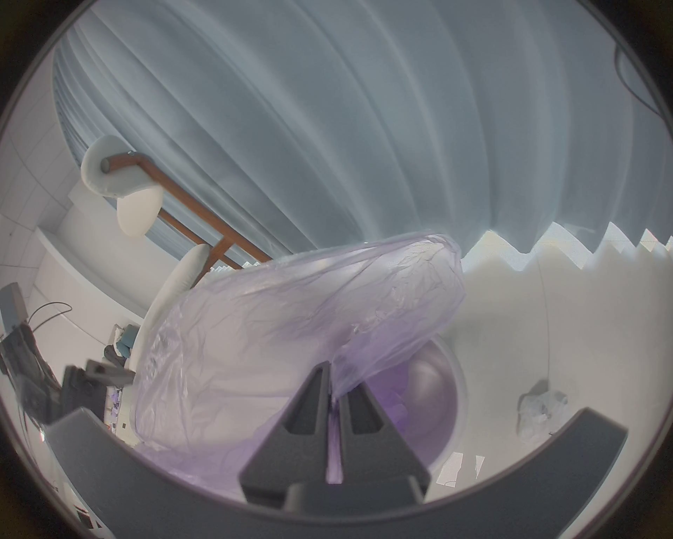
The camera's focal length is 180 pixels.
closer one? pixel [449, 201] / pixel [334, 193] -> pixel [449, 201]
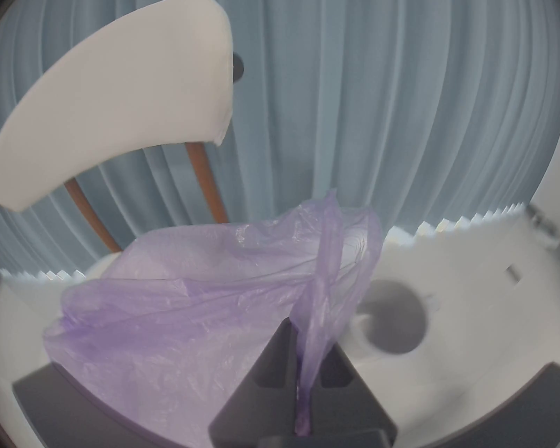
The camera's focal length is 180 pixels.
closer one? pixel [344, 80] / pixel [396, 228] -> pixel [344, 80]
